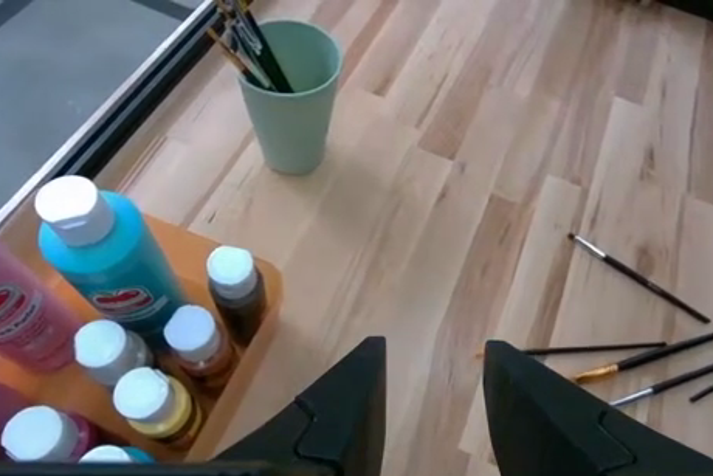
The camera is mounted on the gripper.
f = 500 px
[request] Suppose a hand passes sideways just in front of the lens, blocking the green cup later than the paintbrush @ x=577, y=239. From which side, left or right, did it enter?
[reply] Right.
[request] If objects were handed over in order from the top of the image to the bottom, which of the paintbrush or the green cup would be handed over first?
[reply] The green cup.
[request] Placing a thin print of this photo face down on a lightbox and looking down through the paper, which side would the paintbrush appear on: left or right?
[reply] Left.
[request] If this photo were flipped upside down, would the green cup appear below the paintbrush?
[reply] Yes.
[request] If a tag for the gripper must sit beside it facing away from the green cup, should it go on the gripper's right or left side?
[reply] Right.
